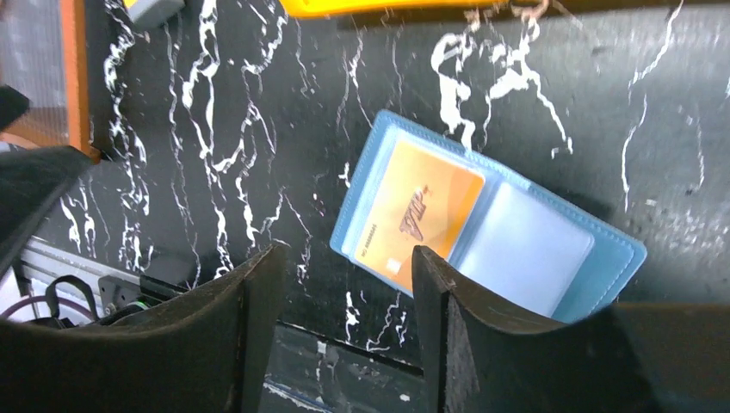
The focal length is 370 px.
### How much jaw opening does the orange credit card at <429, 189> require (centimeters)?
5.4 centimeters

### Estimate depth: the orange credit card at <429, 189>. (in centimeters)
21.5 centimeters

